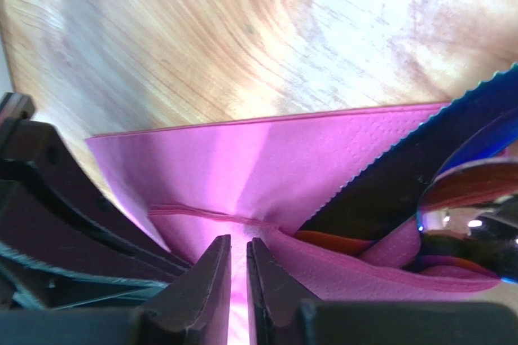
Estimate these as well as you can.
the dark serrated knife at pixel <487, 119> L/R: right
